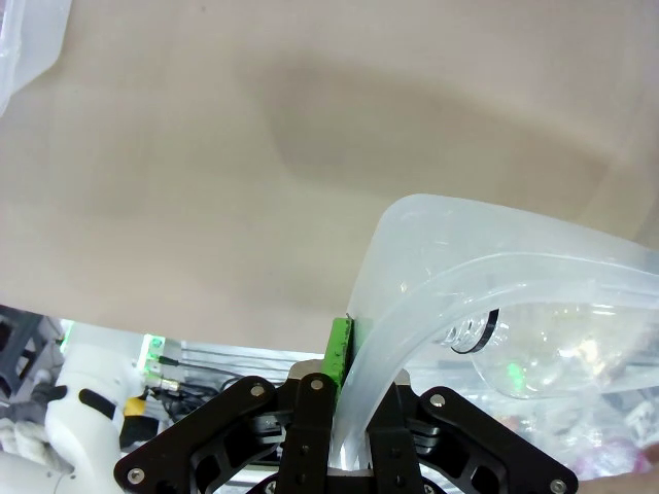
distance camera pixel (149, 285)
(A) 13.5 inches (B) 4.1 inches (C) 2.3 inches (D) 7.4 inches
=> (A)
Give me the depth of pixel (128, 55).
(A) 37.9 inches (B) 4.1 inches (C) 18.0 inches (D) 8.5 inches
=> (D)
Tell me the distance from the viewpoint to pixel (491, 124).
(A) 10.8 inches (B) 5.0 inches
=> (A)
